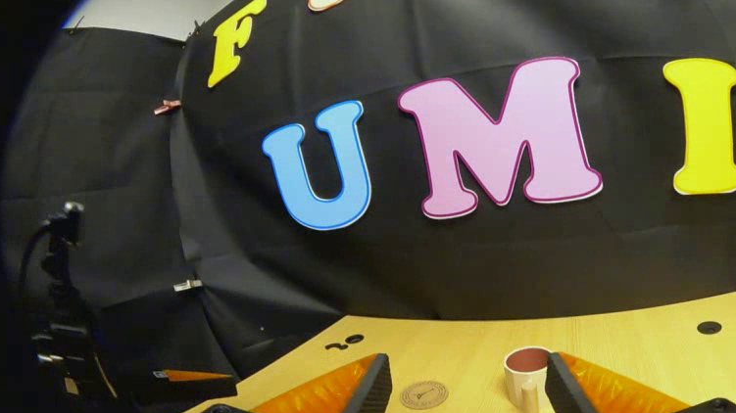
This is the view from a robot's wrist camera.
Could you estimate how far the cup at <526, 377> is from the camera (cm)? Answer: 32.2 centimeters.
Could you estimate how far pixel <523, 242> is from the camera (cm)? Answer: 54.3 centimeters.
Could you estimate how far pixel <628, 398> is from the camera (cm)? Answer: 6.1 centimeters.
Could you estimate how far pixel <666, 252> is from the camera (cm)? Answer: 39.8 centimeters.
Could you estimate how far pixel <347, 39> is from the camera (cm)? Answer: 60.2 centimeters.
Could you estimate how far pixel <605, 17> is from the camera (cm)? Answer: 35.7 centimeters.
